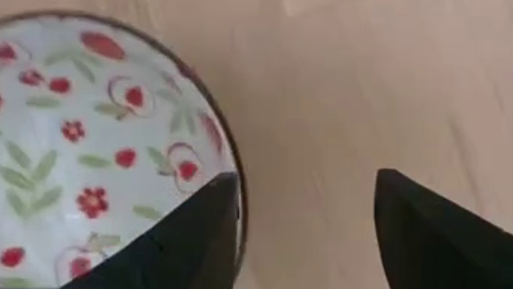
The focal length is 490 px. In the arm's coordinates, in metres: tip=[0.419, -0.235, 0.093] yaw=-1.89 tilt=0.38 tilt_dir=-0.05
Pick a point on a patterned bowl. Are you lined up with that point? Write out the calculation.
Patterned bowl: pixel (57, 139)
Spot straight below the gripper: (304, 154)
Gap right in the image ≈ -0.098 m
Gap up in the image ≈ 0.006 m
Image right, in the arm's axes = (cos(yaw), sin(yaw)) = (cos(-1.89), sin(-1.89)) = (-0.314, -0.949)
Image up, in the arm's axes = (-sin(yaw), cos(yaw)) = (0.949, -0.314)
Move = gap right × image right + gap up × image up = -0.098 × (-0.314, -0.949) + 0.006 × (0.949, -0.314) = (0.036, 0.091) m
Goal = tip + move = (0.419, -0.235) + (0.036, 0.091) = (0.455, -0.144) m
Length of the move = √(0.036² + 0.091²) = 0.098 m
Lined up (within 0.02 m)? 0.098 ≥ 0.02, so no
